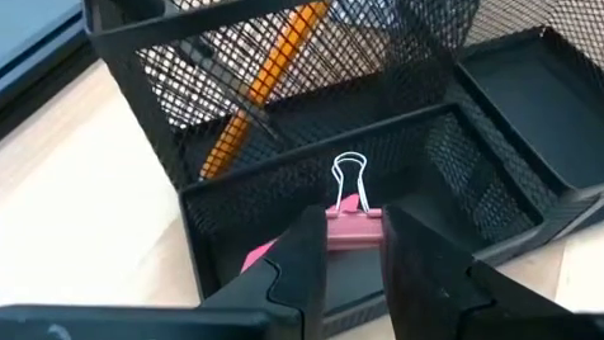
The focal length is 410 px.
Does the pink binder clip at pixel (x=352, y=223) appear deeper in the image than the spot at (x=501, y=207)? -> No
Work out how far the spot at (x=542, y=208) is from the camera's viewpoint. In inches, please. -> 4.9 in
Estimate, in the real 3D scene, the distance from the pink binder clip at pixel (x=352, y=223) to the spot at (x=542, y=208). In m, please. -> 0.062 m
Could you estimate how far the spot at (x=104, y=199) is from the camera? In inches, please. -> 6.7 in
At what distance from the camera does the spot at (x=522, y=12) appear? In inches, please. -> 8.3 in
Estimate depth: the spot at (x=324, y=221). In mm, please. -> 95 mm
